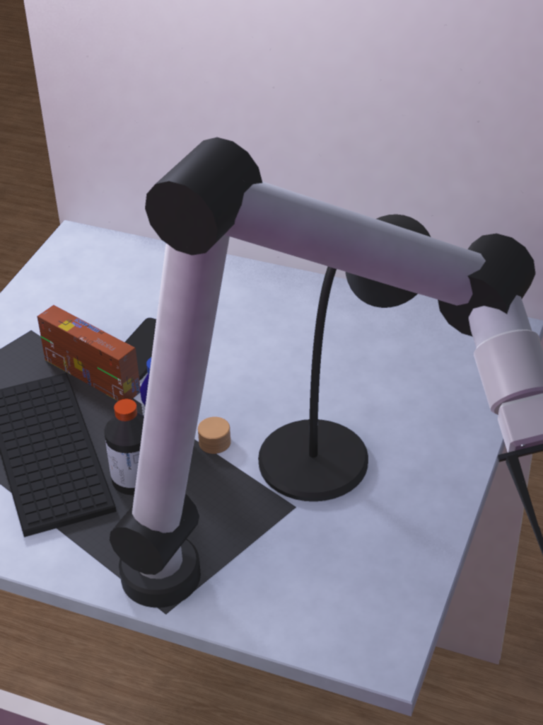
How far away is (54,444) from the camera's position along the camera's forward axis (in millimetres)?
1831

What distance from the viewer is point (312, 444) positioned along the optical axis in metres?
1.78

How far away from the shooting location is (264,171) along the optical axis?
2064mm

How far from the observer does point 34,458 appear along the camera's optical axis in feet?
5.94

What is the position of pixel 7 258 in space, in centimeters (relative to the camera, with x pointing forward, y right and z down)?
(378.8, -79.4, -31.1)

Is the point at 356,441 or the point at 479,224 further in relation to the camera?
the point at 479,224

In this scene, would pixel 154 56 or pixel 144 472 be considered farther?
pixel 154 56

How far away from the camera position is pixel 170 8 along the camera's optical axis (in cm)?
193.4

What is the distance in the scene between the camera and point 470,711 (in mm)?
2564

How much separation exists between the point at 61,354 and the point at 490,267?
33.04 inches

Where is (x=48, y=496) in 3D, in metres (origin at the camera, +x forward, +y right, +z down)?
(1.757, -0.311, 0.187)

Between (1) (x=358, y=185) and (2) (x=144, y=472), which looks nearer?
(2) (x=144, y=472)

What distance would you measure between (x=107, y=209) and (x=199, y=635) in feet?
3.02

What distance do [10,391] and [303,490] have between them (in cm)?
49.1

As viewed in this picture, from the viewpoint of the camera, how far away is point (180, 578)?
1.61 m

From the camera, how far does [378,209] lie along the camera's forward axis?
2029mm

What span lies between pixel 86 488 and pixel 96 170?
2.197ft

